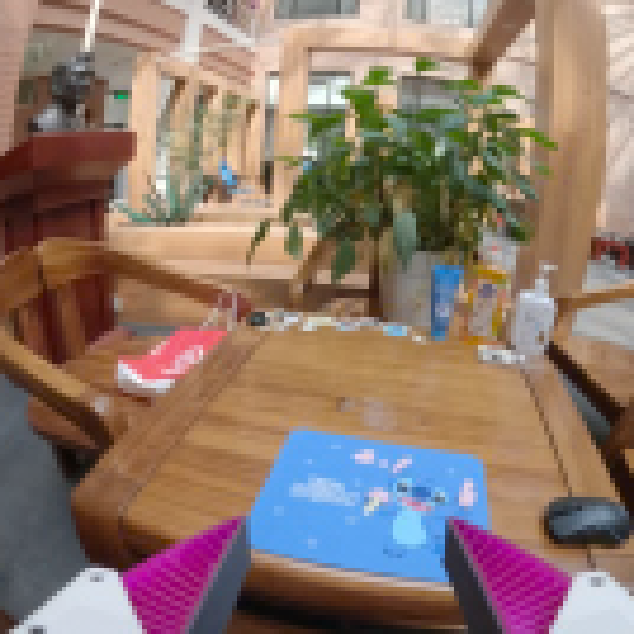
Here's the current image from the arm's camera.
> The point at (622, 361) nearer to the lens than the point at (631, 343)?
Yes.
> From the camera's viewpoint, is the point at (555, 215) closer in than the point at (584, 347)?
No.
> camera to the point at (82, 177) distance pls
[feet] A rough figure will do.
5ft.
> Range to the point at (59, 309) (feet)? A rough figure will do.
3ft.
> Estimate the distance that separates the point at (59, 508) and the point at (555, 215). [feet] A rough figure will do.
7ft.
